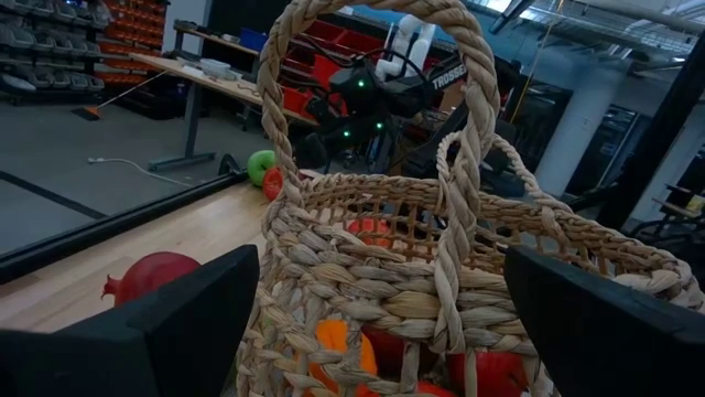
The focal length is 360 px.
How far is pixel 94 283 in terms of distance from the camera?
0.367m

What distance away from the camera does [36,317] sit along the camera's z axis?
312 mm

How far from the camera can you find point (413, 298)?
12.9cm

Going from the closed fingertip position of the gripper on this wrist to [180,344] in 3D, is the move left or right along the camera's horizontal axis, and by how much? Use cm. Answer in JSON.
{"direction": "left", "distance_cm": 4.3}

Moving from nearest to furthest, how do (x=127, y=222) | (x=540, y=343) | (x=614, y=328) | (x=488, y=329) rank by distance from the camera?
(x=614, y=328) < (x=540, y=343) < (x=488, y=329) < (x=127, y=222)

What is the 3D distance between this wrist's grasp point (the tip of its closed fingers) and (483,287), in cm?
4.1

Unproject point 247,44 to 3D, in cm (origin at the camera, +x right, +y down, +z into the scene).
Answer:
(-146.5, -213.6, 482.1)

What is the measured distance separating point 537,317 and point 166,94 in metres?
4.929

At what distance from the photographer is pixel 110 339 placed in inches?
2.01

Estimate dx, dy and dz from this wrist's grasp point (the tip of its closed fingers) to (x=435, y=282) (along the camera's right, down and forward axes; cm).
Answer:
(1.8, 1.0, 1.7)

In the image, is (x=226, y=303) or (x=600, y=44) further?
(x=600, y=44)

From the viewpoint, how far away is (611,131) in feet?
16.162

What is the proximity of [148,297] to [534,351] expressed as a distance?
118mm

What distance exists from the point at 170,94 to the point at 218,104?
616mm

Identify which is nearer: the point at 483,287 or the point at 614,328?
the point at 614,328

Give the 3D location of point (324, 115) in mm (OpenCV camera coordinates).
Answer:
(-54, -153, 631)

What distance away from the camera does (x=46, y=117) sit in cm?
317.4

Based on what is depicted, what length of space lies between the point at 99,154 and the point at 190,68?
1.000 metres

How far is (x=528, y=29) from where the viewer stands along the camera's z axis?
4.791 metres

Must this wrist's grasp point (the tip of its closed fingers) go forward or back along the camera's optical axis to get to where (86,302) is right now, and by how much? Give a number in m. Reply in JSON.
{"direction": "forward", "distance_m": 0.232}

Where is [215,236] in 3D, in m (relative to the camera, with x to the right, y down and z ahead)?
(-0.206, 0.051, 0.524)

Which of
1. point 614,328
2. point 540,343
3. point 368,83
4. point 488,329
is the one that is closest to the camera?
point 614,328

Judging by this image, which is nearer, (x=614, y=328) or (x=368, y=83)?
(x=614, y=328)

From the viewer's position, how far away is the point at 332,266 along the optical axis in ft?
0.538

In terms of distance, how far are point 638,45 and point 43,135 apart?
6600 mm

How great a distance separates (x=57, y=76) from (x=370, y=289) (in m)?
4.778

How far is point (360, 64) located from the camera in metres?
0.612
